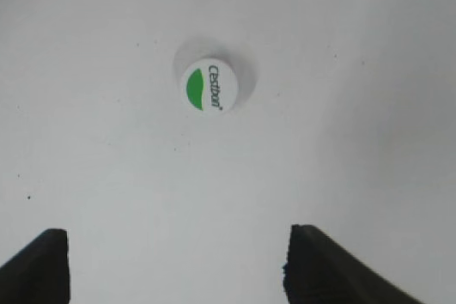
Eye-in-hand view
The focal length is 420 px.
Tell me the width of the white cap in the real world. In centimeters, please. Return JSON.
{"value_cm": 2.7}
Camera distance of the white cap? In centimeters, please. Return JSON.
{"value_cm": 20.6}
